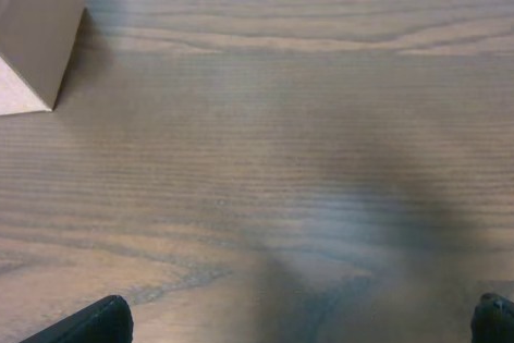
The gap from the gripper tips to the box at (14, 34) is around 26 centimeters.
